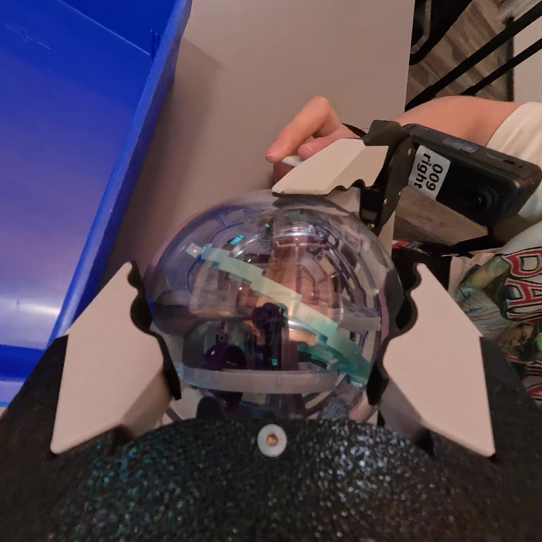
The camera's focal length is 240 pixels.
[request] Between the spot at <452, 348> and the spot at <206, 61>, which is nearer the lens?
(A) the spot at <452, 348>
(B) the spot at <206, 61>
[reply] A
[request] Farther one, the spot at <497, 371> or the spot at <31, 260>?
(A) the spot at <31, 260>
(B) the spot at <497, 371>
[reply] A
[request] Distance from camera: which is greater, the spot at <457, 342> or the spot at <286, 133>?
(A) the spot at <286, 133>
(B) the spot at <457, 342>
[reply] A
